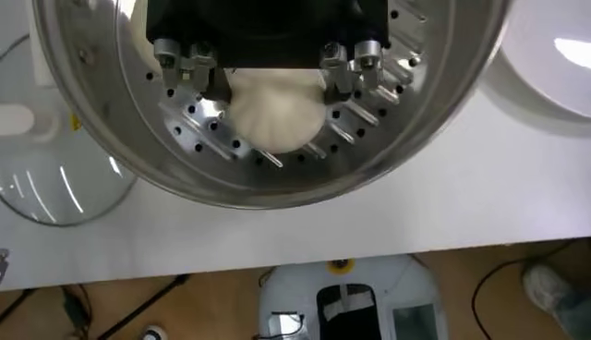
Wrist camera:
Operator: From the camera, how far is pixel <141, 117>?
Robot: roughly 26.3cm
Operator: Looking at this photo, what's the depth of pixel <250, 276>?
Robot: roughly 115.0cm
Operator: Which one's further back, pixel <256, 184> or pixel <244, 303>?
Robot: pixel <244, 303>
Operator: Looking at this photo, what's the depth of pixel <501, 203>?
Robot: roughly 36.4cm
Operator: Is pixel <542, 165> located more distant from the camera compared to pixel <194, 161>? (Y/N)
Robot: Y
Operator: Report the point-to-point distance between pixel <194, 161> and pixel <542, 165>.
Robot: roughly 39.5cm
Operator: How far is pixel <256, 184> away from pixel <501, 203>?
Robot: roughly 30.5cm
